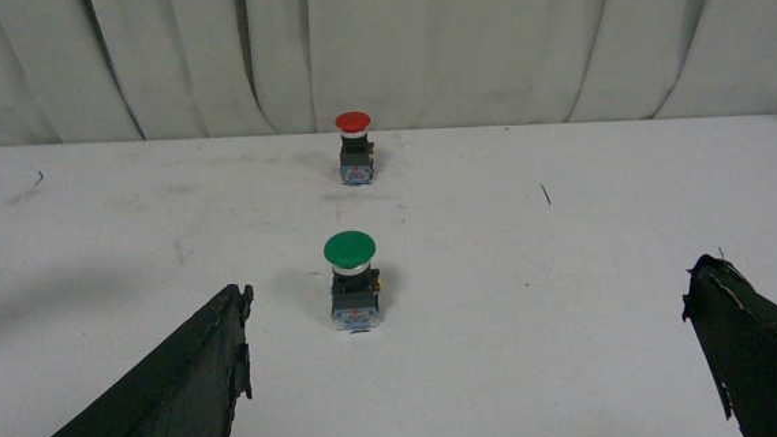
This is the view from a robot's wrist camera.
Should the end effector go left or right so it's aligned with the green-capped button?
Left.
Would the gripper still be short of the green-capped button after advancing 5 inches in the direction it points?
Yes.
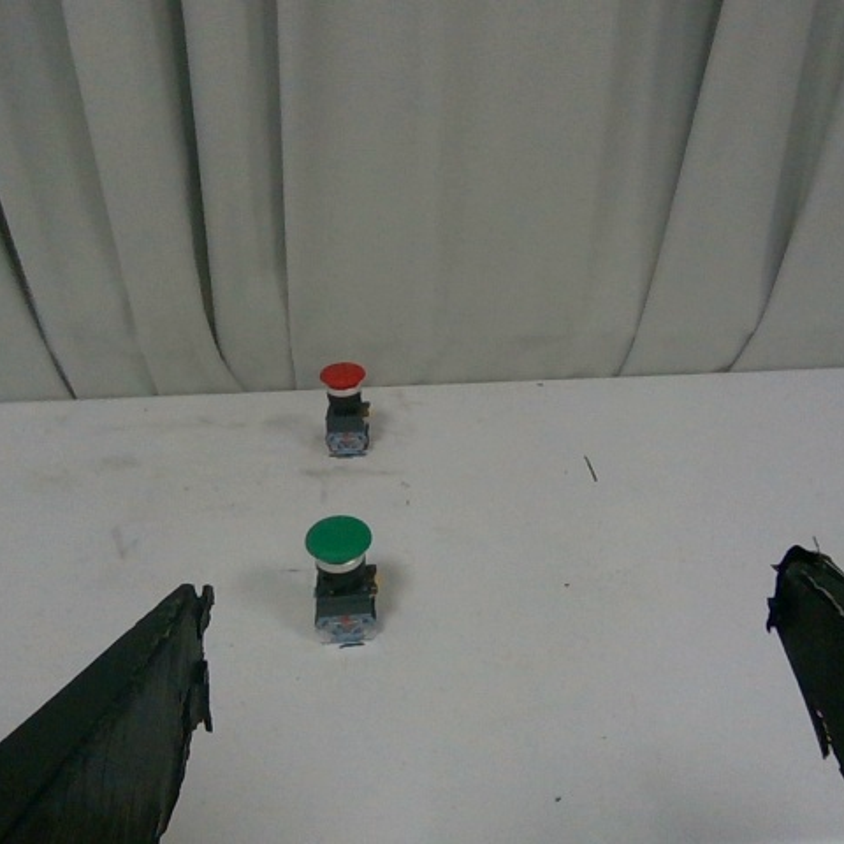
Should the end effector go left or right so it's aligned with the green-capped button?
Left.
Would the gripper still be short of the green-capped button after advancing 20 inches in the direction it points?
No.
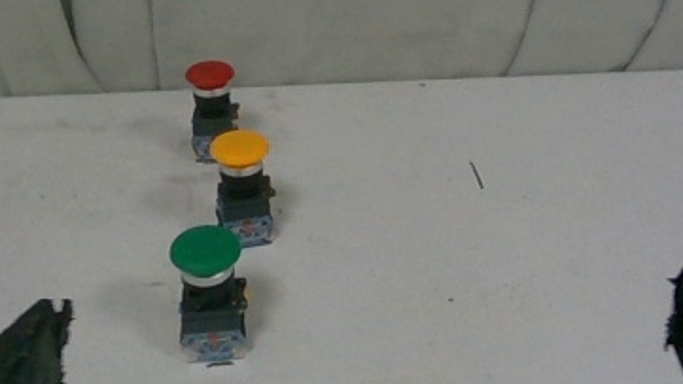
Should the end effector go left or right so it's aligned with the yellow button at (235, 148)?
Left.
Would the gripper still be short of the yellow button at (235, 148) after advancing 20 inches in the direction it points?
No.
